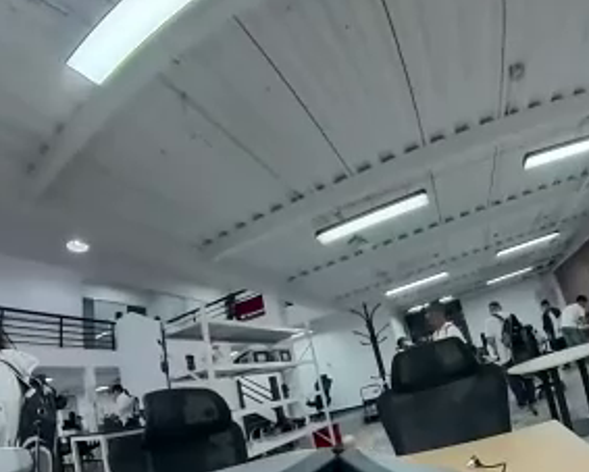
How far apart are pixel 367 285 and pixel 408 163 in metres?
2.190

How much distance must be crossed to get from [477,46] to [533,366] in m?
1.946

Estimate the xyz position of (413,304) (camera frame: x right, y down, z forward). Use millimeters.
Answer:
(1552, 870, 3870)

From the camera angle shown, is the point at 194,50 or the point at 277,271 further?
the point at 277,271

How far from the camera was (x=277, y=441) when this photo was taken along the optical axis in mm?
2076

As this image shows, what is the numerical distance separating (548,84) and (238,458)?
2.479m

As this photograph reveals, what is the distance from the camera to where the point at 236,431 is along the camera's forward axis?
737 millimetres

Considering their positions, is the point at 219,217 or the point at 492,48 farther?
the point at 219,217

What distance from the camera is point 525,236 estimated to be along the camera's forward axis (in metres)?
3.283

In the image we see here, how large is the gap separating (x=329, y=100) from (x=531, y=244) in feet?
10.519

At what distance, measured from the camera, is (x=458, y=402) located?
688 mm

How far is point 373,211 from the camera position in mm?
2248

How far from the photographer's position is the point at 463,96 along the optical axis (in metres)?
1.683

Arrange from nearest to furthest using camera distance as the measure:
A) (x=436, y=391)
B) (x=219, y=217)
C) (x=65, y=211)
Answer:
(x=436, y=391), (x=65, y=211), (x=219, y=217)

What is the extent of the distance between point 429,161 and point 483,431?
1.747 meters

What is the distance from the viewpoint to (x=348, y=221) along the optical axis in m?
2.323

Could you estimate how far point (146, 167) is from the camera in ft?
6.002

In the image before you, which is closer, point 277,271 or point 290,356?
point 290,356

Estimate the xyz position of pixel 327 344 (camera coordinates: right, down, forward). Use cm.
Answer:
(42.6, 143.9, 402.9)

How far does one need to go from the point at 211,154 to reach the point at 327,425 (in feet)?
8.131

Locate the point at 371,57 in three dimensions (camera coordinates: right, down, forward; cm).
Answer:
(33.3, -86.1, 143.5)

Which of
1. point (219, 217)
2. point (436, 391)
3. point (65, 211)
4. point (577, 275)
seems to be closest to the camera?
point (436, 391)

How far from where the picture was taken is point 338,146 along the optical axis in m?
1.963
